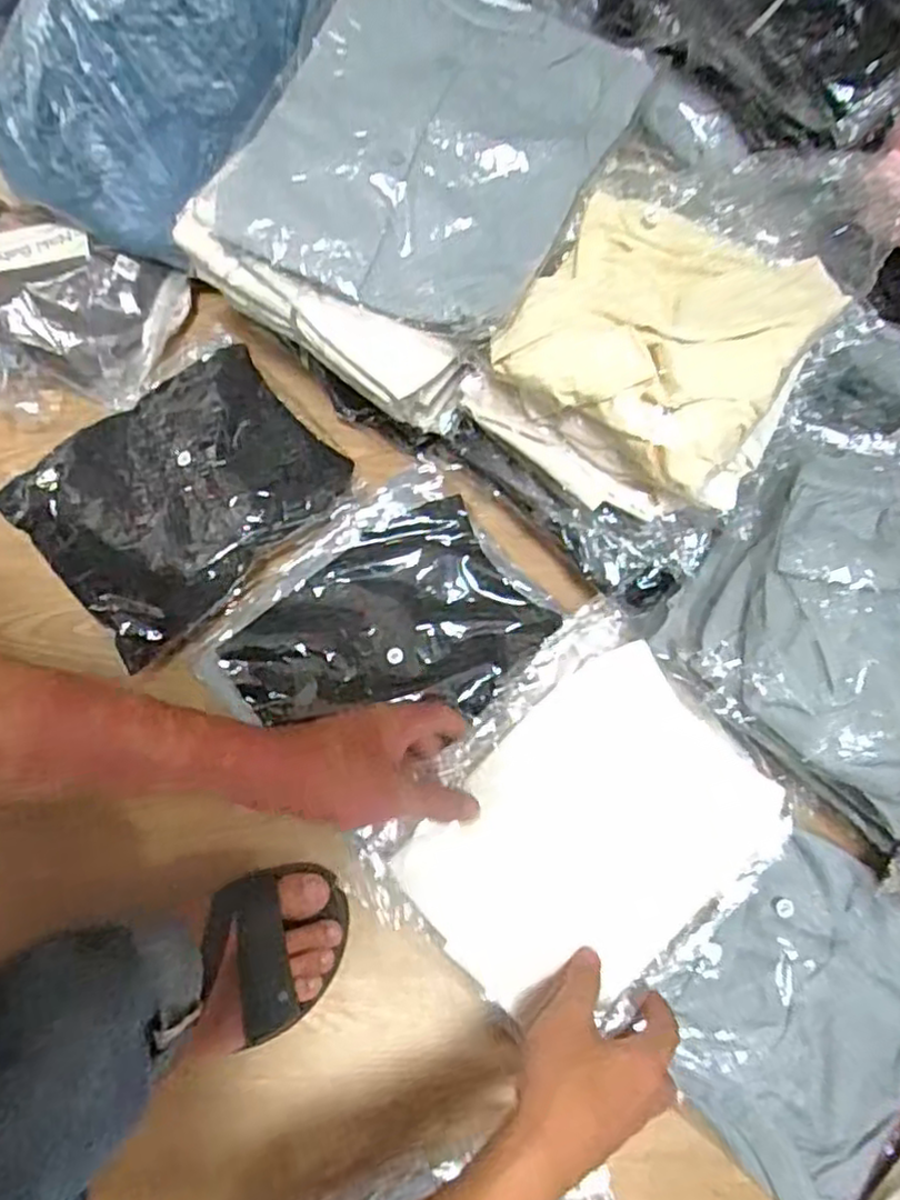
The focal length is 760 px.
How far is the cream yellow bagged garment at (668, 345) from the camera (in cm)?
50.8
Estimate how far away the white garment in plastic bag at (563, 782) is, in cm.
53.1
